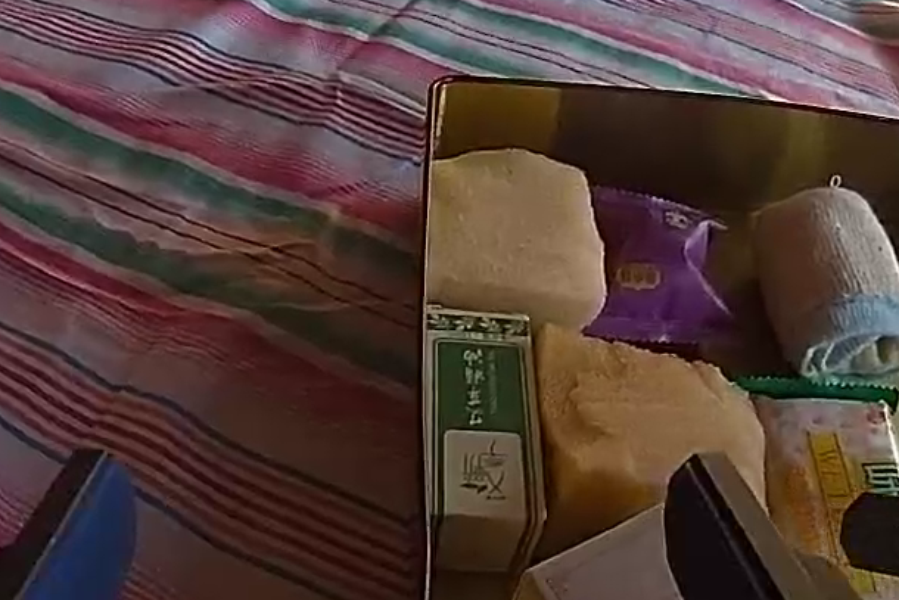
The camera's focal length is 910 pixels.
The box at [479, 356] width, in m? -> 0.029m
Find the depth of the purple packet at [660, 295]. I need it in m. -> Looks like 0.283m.
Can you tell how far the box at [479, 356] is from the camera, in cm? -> Looks like 24.8cm.
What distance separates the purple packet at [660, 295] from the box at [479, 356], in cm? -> Approximately 7.2cm.
